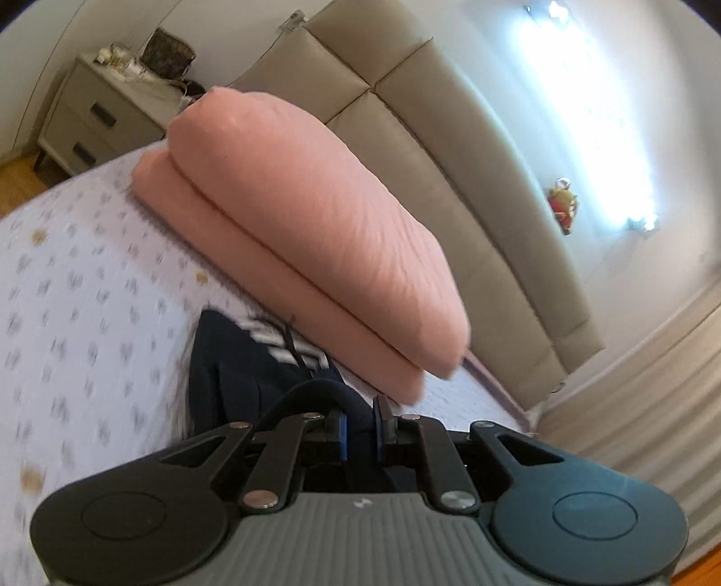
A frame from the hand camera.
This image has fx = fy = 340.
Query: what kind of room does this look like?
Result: a bedroom
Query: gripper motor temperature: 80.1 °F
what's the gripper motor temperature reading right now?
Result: the gripper motor is reading 80.1 °F.
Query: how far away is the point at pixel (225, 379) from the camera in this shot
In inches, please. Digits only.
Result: 12.3
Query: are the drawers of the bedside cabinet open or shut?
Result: the drawers look shut.
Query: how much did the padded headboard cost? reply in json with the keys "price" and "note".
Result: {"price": null, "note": "can't tell the price from the photo"}
